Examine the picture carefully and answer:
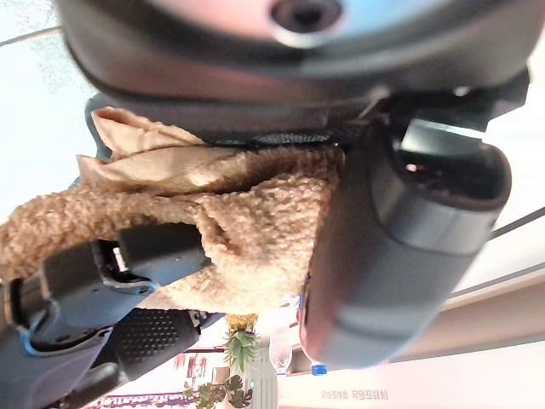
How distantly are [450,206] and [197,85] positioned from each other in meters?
0.061

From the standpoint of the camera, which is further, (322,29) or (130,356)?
(130,356)

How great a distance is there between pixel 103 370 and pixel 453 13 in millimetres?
214

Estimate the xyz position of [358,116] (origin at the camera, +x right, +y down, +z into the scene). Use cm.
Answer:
(1.8, -2.5, 6.5)

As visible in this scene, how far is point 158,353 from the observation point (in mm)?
166

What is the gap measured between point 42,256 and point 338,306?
5.10 inches

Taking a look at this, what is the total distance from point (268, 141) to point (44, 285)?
0.095 m

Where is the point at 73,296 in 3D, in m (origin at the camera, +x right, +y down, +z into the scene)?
(-0.077, 0.029, 0.091)

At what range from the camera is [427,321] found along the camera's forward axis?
0.070 metres

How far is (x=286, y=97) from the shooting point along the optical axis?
0.056 metres

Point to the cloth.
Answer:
(247, 229)

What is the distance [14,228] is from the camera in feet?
0.360

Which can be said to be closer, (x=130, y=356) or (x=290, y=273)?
(x=290, y=273)

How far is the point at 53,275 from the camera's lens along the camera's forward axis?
93 millimetres

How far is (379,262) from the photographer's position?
5.5cm

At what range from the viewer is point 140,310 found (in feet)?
0.529

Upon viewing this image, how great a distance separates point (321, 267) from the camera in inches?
2.69

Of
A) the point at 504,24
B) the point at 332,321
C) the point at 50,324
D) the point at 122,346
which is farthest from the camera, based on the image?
the point at 122,346
